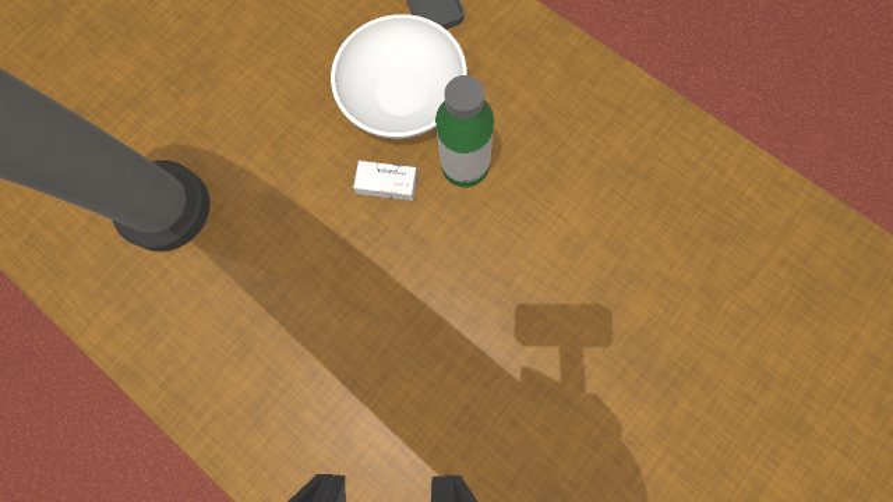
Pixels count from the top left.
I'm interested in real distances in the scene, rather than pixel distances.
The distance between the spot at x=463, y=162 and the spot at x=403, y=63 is 16.2cm.
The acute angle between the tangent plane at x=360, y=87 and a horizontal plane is 30°.
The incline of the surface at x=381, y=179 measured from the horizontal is 0°.
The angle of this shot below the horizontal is 76°.
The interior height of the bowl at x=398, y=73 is 3.3cm.
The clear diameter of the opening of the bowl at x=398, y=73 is 12.6cm.
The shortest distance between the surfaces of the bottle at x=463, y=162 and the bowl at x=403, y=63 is 1.3cm.
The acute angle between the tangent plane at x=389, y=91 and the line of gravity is 90°.
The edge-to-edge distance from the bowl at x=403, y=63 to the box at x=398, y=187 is 2.5cm.
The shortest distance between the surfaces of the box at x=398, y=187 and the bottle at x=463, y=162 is 2.4cm.
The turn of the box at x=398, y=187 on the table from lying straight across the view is 8°.
